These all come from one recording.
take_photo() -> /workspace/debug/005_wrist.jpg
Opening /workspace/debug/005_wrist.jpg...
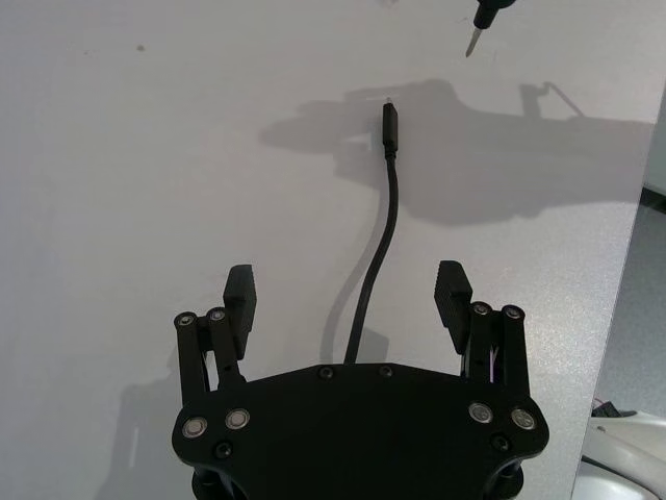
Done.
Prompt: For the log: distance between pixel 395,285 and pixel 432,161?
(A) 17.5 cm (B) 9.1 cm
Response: (B)

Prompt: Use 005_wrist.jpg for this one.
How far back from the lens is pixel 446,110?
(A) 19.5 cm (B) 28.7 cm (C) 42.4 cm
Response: (B)

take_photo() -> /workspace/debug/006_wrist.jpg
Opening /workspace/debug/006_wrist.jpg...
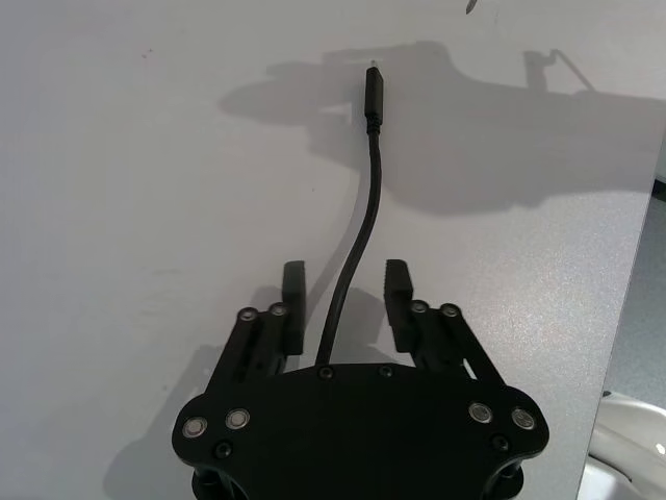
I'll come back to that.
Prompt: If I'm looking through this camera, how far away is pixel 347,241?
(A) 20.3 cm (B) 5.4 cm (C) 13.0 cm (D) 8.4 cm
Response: (A)

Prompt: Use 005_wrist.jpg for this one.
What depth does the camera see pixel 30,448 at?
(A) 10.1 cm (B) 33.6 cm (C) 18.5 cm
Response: (C)

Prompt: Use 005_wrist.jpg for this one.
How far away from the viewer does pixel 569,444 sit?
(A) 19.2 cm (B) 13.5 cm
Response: (A)

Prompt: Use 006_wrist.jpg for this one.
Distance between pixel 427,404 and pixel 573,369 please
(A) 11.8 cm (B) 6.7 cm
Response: (A)

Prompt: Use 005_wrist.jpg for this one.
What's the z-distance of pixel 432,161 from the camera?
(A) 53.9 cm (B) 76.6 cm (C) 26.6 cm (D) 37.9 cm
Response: (C)

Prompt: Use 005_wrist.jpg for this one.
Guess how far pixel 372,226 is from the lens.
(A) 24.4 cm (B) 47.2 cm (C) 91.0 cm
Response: (A)

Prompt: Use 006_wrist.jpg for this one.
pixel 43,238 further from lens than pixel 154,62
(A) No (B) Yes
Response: (A)

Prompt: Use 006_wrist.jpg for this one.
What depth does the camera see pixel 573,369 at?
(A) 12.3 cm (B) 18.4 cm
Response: (B)

